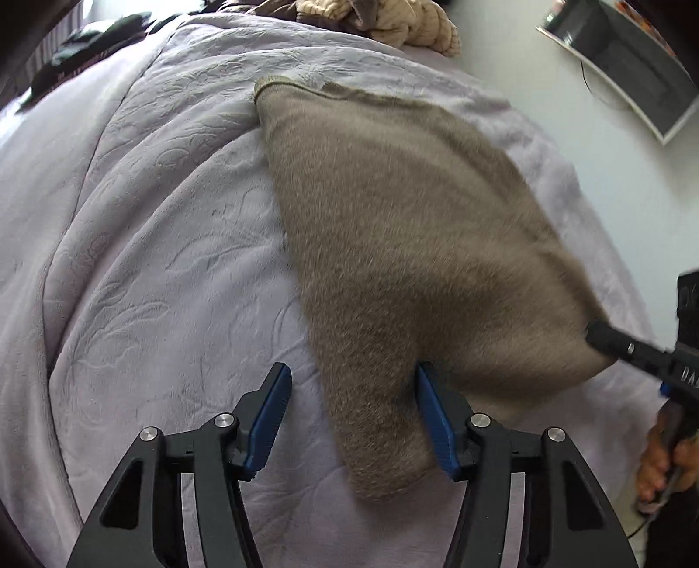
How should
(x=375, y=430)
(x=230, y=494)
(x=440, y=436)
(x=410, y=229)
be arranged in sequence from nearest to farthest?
(x=230, y=494) < (x=440, y=436) < (x=375, y=430) < (x=410, y=229)

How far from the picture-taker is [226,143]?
0.167 metres

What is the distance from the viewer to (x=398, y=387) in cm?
10.4

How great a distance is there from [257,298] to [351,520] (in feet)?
0.384

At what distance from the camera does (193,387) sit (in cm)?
10.3

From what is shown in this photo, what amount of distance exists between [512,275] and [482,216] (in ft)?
0.147

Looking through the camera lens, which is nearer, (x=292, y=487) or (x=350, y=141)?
(x=292, y=487)

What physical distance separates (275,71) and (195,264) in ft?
0.802

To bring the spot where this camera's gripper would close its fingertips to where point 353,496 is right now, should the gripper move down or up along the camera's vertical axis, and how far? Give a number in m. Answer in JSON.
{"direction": "down", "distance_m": 0.056}

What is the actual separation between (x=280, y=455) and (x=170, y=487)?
55 millimetres

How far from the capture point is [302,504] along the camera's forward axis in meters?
0.091

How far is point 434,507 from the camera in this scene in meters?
0.103

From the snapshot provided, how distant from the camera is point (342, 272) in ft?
0.360

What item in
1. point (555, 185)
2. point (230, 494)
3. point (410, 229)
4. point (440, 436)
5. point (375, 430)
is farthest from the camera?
point (555, 185)

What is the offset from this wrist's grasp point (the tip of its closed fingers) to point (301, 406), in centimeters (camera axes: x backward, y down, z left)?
(1.8, 1.4, 2.3)

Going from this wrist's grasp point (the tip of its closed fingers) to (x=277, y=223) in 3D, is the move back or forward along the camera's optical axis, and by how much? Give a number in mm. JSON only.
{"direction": "forward", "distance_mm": 26}

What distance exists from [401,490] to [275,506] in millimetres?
60

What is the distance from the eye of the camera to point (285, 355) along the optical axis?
122 mm

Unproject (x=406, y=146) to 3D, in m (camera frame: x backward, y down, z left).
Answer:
(-0.159, -0.103, -0.037)

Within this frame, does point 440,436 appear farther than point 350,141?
No

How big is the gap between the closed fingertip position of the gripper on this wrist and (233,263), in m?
0.084

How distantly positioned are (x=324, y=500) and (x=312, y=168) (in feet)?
0.525

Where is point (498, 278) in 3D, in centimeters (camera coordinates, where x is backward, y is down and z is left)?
(-13.2, -1.1, -8.0)

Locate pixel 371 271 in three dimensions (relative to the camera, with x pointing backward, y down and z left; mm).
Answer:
(-109, -11, -8)

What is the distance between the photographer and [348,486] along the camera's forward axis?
10.1 centimetres

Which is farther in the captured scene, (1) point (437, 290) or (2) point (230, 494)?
(1) point (437, 290)

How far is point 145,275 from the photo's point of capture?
12.0 centimetres
